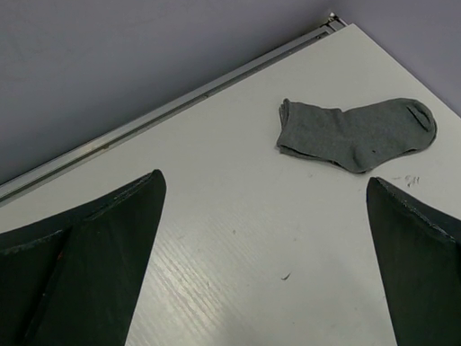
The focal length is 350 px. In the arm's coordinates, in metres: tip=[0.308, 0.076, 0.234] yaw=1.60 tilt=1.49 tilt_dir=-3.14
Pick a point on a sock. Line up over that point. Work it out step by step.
Sock: pixel (357, 139)
Spot straight below the gripper: (199, 290)
Error right in the image ≈ 0.173 m
Error up in the image ≈ 0.193 m
Image right, in the arm's axes = (cos(yaw), sin(yaw)) = (cos(1.60), sin(1.60)) = (-0.029, 1.000)
Image up, in the arm's axes = (-sin(yaw), cos(yaw)) = (-1.000, -0.029)
Move = error right × image right + error up × image up = 0.173 × (-0.029, 1.000) + 0.193 × (-1.000, -0.029) = (-0.198, 0.167) m
Goal = tip + move = (0.308, 0.076) + (-0.198, 0.167) = (0.110, 0.243) m
Length of the move = √((-0.198)² + 0.167²) = 0.259 m
Lined up before moving (within 0.02 m)? 0.259 ≥ 0.02, so no
